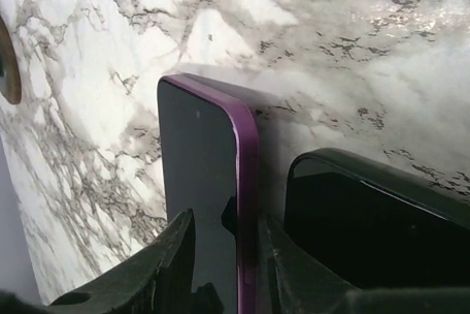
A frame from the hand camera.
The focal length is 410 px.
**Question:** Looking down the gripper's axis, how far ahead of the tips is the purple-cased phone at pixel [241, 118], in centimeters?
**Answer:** About 1.2 centimeters along the axis.

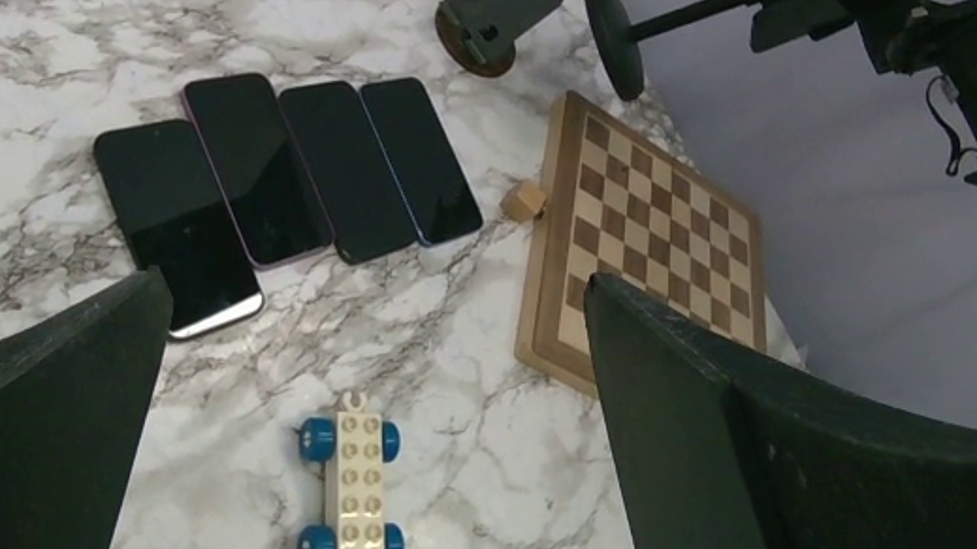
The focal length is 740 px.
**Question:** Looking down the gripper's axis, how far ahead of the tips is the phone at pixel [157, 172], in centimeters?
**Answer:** About 24.5 centimeters along the axis.

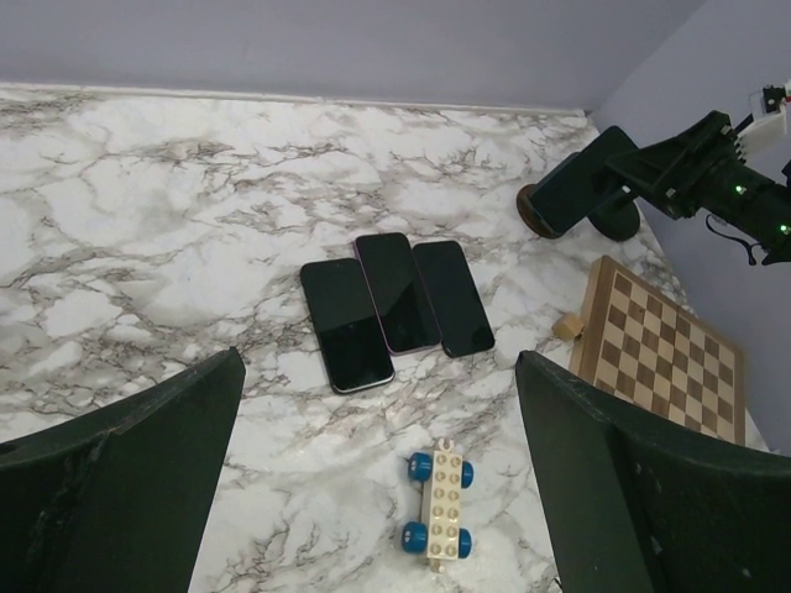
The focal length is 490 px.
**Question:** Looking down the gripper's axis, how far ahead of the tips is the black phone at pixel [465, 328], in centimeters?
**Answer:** About 26.4 centimeters along the axis.

